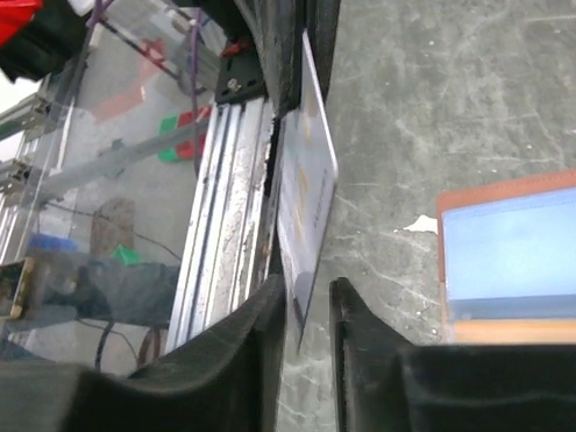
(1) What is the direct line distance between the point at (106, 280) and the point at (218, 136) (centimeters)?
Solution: Roughly 21.0 cm
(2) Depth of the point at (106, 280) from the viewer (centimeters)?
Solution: Roughly 52.7 cm
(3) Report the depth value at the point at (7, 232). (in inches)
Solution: Roughly 28.4 in
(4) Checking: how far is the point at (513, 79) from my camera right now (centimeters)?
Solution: Roughly 29.5 cm
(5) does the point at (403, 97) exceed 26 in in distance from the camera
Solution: No
